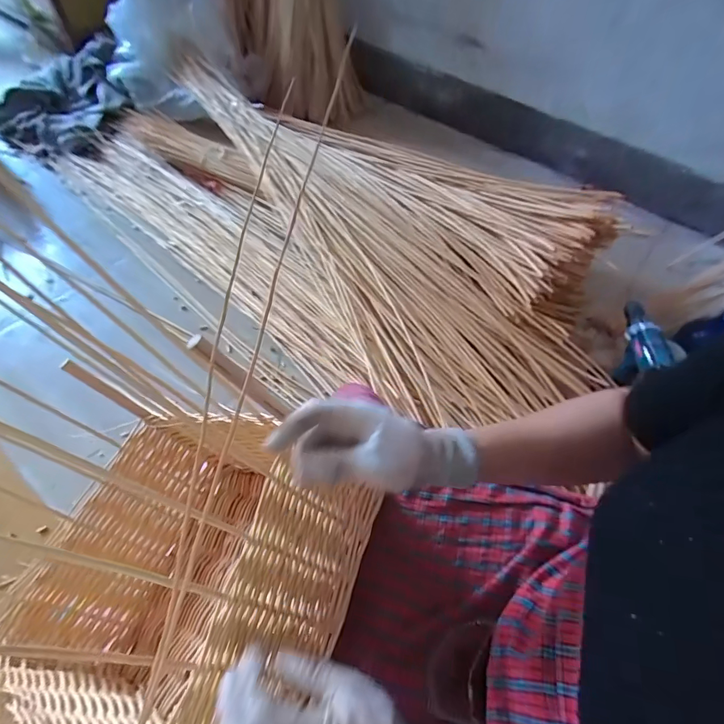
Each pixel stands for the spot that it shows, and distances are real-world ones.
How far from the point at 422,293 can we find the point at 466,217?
0.233 metres

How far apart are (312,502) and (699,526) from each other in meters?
0.318

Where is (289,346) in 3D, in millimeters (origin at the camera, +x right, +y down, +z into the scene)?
(-183, -39, 1028)

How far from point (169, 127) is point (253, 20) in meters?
0.472

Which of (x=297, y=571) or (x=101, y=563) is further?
(x=297, y=571)

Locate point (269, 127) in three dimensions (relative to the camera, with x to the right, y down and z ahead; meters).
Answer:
(-0.269, -0.678, 1.188)

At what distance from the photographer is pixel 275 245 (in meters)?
1.194

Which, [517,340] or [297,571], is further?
[517,340]

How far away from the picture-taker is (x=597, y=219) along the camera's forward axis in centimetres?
96.5

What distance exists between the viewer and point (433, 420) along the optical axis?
2.972 feet

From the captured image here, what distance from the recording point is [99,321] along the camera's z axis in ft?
3.570

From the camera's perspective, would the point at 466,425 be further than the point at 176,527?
Yes

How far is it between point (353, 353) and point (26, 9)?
1.853 m

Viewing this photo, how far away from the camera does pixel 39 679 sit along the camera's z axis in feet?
1.466

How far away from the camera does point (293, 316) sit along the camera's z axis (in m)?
1.051

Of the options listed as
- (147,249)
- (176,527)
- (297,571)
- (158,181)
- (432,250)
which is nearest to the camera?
(297,571)

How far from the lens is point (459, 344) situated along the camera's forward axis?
3.133 feet

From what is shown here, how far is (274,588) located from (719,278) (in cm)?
122.3

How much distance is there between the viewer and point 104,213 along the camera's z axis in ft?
4.012

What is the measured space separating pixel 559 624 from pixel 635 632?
159 mm

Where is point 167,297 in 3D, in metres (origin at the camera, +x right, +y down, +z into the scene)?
(-0.516, -0.172, 1.086)

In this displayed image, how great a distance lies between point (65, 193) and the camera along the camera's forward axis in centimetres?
126.0

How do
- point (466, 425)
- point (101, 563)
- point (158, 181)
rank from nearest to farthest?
point (101, 563), point (466, 425), point (158, 181)
